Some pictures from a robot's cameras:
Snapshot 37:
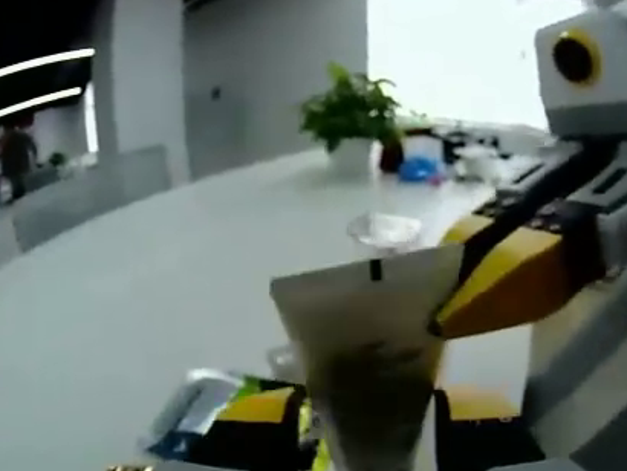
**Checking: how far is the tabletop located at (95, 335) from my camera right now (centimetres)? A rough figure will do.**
About 35 centimetres

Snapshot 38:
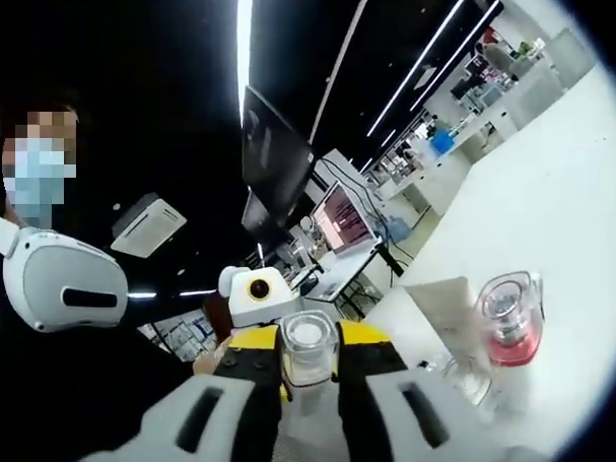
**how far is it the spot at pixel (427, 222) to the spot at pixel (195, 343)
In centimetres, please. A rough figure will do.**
About 575 centimetres

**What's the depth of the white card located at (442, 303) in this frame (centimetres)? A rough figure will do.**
About 12 centimetres

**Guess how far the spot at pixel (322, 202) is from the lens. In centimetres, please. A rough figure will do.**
About 84 centimetres

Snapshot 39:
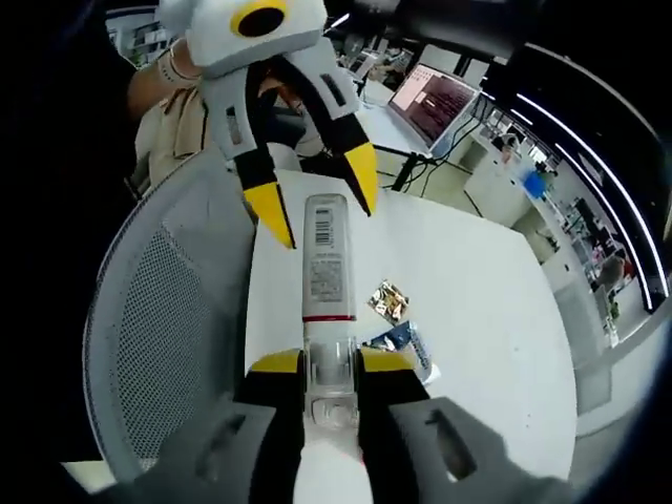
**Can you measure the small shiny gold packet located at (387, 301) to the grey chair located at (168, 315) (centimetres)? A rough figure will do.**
About 33 centimetres

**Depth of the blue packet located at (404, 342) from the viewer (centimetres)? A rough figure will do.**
About 32 centimetres

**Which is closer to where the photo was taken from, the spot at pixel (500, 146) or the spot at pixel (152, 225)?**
The spot at pixel (152, 225)

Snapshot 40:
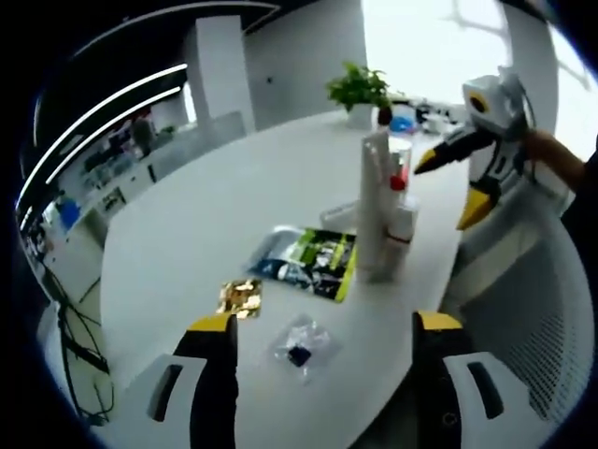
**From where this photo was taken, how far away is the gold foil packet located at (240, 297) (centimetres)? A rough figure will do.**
About 25 centimetres

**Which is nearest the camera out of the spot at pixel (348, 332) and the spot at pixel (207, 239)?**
The spot at pixel (348, 332)

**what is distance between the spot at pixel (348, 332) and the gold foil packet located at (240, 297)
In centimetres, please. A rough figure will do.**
About 15 centimetres

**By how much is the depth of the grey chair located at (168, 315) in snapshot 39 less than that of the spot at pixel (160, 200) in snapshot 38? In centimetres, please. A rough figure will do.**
186 centimetres

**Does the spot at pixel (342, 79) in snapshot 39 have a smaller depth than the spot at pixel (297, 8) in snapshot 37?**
Yes

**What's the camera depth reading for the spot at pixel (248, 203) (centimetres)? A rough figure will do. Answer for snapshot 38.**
About 160 centimetres

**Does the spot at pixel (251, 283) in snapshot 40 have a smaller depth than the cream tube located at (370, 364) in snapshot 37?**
No

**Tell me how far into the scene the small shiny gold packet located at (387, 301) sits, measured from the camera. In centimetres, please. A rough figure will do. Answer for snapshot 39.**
About 36 centimetres

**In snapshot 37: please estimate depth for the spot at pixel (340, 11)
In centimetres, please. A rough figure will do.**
About 213 centimetres

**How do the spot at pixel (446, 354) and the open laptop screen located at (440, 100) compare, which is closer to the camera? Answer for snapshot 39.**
The spot at pixel (446, 354)

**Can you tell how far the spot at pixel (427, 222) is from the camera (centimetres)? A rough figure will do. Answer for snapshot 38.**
About 309 centimetres

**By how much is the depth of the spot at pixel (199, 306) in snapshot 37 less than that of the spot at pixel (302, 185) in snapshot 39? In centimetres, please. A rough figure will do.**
7 centimetres

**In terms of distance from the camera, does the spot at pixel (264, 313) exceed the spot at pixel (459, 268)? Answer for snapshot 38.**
No

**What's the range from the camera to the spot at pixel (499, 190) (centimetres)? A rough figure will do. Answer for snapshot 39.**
About 201 centimetres

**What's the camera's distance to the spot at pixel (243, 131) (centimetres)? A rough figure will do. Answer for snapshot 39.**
About 11 centimetres

